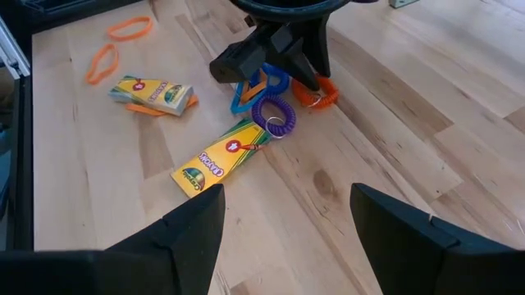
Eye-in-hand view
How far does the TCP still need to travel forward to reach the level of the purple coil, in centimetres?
Approximately 16.6 cm
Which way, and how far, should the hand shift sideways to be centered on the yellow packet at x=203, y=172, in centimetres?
Left by 7.1 cm
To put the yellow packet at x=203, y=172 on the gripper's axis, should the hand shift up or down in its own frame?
Down
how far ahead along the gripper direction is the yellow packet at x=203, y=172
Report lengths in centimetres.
Approximately 12.4 cm
